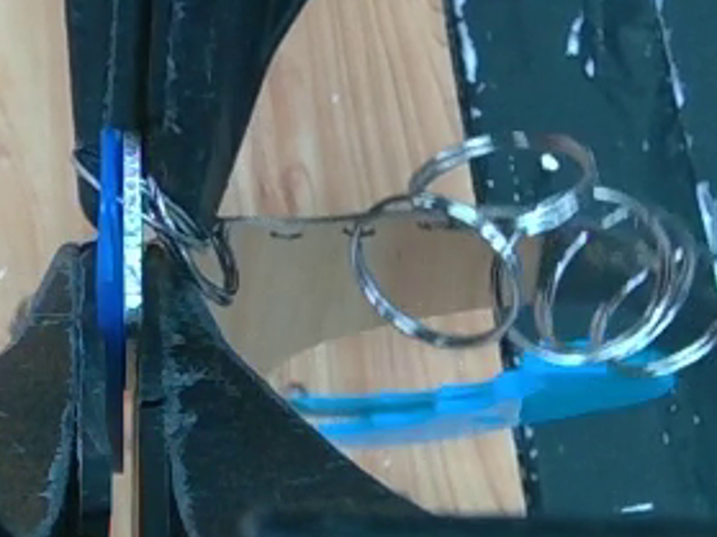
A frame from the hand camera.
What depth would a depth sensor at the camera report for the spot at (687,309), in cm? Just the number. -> 36.1
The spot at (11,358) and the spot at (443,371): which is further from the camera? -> spot at (443,371)
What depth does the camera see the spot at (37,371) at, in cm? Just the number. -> 9.8
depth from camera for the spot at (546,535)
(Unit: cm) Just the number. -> 3.8
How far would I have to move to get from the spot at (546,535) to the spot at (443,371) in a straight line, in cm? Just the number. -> 32.7
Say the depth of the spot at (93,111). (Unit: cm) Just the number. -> 12.5
